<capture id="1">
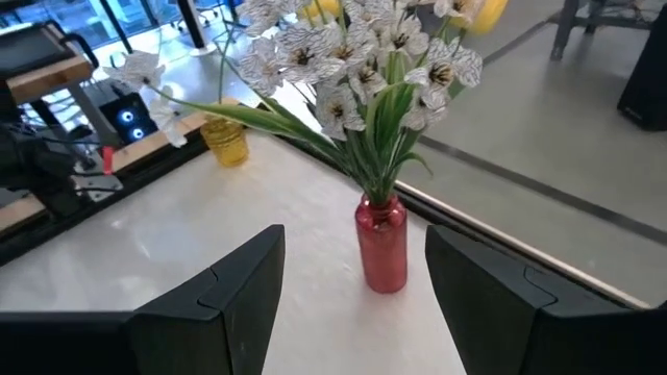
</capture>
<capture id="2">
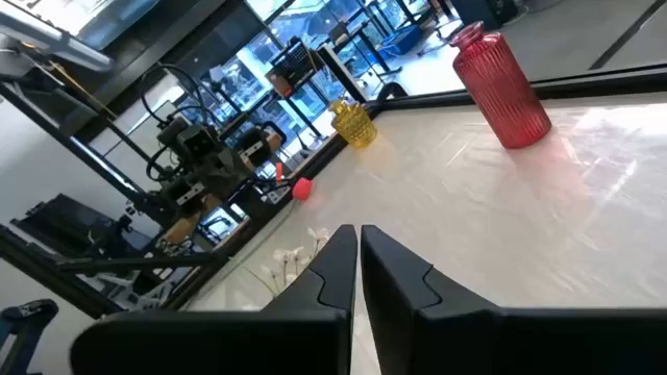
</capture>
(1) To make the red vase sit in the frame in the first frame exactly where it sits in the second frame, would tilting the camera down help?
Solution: yes
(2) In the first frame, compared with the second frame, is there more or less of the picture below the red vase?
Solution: less
